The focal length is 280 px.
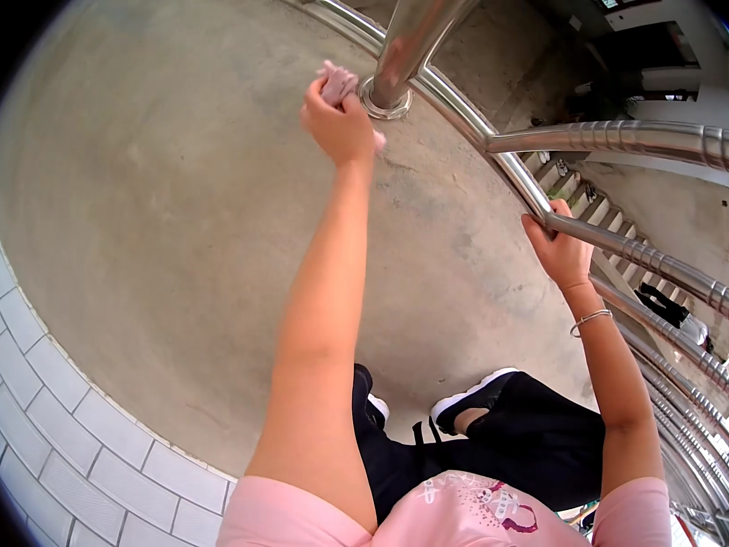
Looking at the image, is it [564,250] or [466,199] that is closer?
[564,250]

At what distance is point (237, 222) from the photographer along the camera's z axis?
0.444 meters

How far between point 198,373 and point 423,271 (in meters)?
0.543

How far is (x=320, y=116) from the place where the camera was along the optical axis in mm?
293

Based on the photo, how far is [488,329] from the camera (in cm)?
55.5

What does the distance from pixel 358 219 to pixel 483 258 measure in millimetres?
309

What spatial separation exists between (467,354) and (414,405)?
184 mm

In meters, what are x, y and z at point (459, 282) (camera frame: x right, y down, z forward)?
(0.177, 0.016, 0.508)

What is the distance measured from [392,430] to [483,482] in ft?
1.553

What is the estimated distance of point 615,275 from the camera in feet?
7.668

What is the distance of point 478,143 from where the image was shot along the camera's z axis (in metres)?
0.271

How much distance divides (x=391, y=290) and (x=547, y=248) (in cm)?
28.6

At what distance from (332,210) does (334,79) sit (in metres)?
0.184

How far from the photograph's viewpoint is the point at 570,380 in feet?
2.031

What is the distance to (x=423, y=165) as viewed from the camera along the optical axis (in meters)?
0.429

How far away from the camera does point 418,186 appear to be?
17.41 inches

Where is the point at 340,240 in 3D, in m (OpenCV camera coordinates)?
(-0.023, -0.032, 0.266)

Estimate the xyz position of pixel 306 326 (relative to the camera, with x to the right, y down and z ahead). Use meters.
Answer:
(-0.051, 0.045, 0.236)

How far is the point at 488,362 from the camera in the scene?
584mm

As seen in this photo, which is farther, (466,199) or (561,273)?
(466,199)
